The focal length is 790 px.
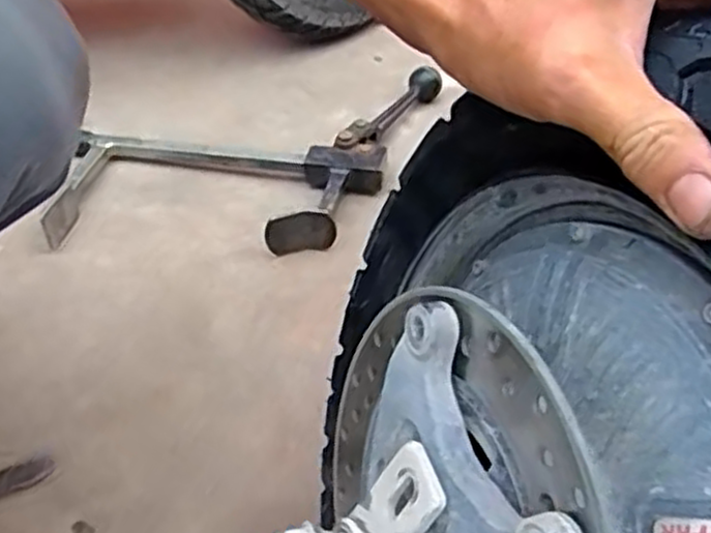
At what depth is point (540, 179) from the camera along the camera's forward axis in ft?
0.992

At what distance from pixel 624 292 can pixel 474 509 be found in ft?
0.297

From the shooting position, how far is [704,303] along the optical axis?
246 millimetres

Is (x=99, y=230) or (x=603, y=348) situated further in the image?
(x=99, y=230)

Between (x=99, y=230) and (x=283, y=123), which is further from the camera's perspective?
(x=283, y=123)

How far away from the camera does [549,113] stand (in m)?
0.244

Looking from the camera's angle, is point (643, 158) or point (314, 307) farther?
point (314, 307)

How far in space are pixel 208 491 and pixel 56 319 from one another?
231 millimetres

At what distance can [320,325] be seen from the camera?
26.87 inches

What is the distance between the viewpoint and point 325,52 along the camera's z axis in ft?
3.301

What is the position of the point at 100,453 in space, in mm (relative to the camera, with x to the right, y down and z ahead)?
(-185, 137, 594)

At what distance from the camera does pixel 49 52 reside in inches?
13.35

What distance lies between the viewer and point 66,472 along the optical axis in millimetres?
586

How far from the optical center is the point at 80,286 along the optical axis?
0.724 meters

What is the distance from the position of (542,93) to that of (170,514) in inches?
17.00

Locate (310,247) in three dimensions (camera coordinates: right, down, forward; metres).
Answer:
(-0.041, -0.017, 0.738)

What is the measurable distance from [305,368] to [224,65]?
1.664ft

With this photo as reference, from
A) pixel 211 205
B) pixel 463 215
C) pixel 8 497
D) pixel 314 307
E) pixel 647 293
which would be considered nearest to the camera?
pixel 647 293

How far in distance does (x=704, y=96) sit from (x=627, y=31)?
0.107 ft

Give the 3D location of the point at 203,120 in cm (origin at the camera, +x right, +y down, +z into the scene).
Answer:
(-17.7, -17.1, 92.9)

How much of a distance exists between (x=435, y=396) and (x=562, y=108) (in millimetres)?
102

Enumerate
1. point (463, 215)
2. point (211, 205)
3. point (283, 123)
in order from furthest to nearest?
point (283, 123)
point (211, 205)
point (463, 215)

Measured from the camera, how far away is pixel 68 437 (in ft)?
1.986
